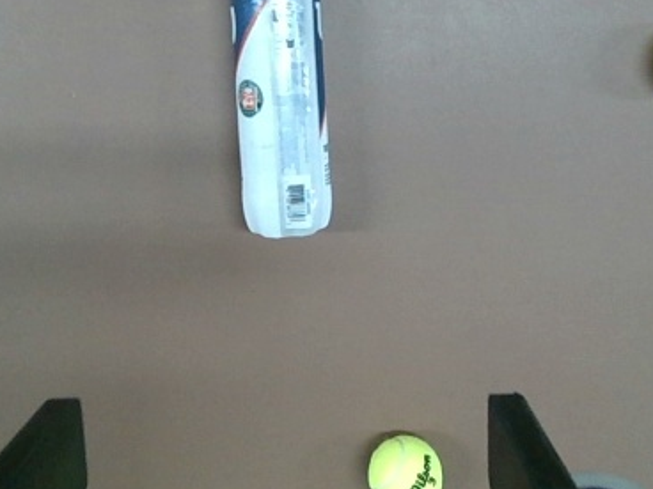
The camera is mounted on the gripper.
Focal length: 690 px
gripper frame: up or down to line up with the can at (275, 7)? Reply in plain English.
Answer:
To aim directly at the can at (275, 7), the end effector must shift, in its own frame, up.
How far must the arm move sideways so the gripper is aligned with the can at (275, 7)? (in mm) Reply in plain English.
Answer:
In the left-right direction, the can at (275, 7) is displaced from the claw by 30 millimeters to the left.
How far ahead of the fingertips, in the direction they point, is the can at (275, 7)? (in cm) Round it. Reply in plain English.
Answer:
The forward offset of the can at (275, 7) from the gripper's fingertips along the tool axis is 39 centimeters.
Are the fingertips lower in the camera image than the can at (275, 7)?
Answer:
Yes.
